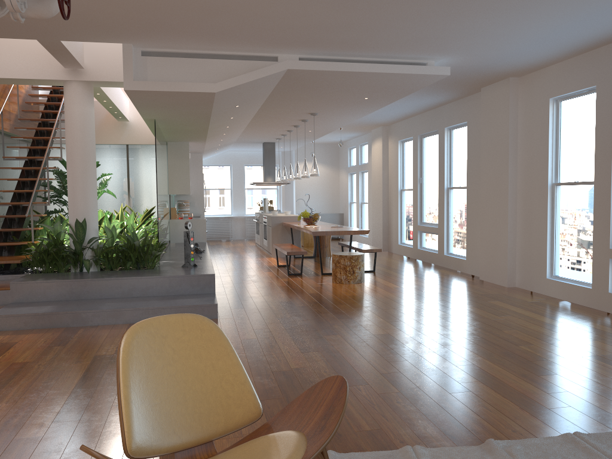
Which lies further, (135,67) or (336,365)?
(135,67)

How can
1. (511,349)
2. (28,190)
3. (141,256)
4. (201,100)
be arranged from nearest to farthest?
1. (511,349)
2. (201,100)
3. (141,256)
4. (28,190)

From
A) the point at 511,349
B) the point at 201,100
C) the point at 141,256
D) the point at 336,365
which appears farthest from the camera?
the point at 141,256

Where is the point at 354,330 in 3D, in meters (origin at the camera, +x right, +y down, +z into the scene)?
(0.44, 0.92, 4.82)

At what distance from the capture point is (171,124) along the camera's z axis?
758 centimetres

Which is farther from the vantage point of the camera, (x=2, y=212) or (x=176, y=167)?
(x=176, y=167)

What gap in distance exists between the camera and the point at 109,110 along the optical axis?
29.3 feet

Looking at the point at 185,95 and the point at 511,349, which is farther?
the point at 185,95

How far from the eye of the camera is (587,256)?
5.78 m

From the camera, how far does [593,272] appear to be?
5598 mm

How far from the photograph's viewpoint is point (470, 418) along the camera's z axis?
2.89 meters

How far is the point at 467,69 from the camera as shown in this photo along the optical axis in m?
6.32

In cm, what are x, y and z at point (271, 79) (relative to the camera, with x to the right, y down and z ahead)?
(-37, -162, 573)

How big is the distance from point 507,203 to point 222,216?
954 centimetres

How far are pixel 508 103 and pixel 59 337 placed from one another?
5830 millimetres

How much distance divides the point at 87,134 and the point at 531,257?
5572 mm

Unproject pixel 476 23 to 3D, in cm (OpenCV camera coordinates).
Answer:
(148, -180, 462)

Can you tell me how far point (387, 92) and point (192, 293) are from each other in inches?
136

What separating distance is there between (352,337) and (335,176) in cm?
1098

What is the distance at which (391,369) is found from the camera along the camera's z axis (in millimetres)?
3727

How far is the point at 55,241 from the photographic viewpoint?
20.5 ft

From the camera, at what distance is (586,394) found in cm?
321

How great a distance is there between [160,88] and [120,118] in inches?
203
